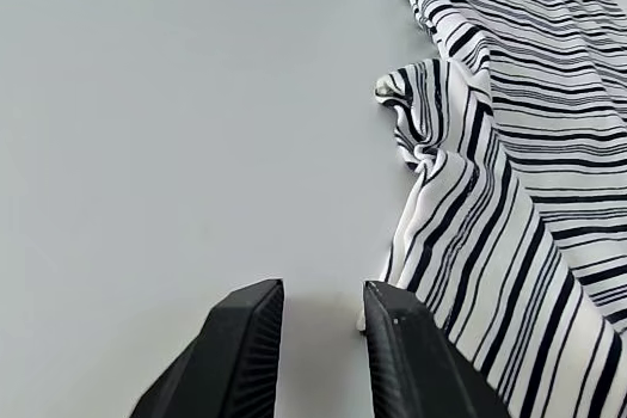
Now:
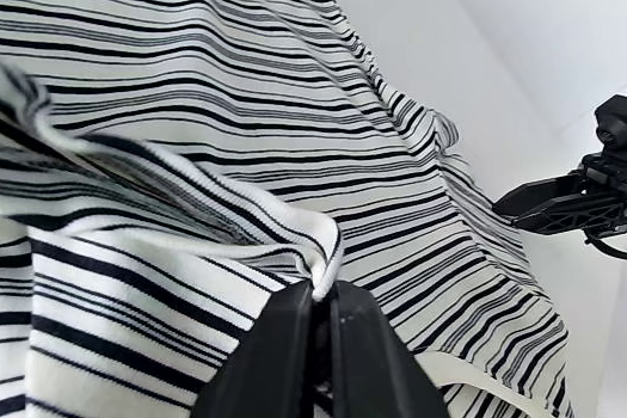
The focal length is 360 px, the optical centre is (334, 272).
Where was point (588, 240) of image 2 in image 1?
out of view
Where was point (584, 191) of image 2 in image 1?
out of view
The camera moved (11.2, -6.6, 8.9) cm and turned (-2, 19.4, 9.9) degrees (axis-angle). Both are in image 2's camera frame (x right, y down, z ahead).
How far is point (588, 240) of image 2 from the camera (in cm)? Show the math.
In image 1: out of view, so can't triangulate
Depth by eye ≈ 32.7 cm
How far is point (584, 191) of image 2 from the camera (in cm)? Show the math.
In image 1: out of view, so can't triangulate
Depth by eye ≈ 29.5 cm
